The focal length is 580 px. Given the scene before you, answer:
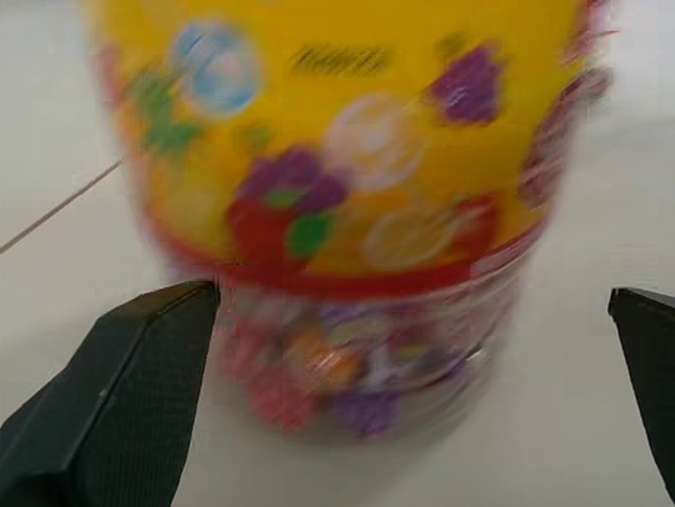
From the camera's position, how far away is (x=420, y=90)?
10.2 centimetres

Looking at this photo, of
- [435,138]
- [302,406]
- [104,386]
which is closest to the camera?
[104,386]

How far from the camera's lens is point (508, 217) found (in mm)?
127

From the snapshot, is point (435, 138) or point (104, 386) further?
point (435, 138)

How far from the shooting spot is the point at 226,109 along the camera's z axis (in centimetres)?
11.0

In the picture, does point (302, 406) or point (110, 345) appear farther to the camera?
point (302, 406)

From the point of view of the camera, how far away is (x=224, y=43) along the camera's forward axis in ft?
0.337

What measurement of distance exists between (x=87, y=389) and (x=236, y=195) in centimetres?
6.2

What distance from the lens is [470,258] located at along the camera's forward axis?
0.131 metres

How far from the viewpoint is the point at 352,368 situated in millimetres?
154

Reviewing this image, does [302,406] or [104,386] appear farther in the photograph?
[302,406]

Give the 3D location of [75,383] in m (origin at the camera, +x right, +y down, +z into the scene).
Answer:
(-0.029, 0.015, 0.066)

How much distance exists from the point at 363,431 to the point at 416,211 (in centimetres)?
8.0

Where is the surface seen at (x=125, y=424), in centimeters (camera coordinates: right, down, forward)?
(-2.4, 1.9, 6.6)

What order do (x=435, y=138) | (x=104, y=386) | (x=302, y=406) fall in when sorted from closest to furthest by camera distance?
(x=104, y=386)
(x=435, y=138)
(x=302, y=406)

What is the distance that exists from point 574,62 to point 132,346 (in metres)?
0.095

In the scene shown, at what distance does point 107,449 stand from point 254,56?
0.069m

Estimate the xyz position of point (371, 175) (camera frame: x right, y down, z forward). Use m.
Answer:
(0.007, -0.015, 0.112)

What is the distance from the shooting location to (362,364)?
0.502ft

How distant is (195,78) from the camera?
10.9 cm

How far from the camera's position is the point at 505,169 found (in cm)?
11.7
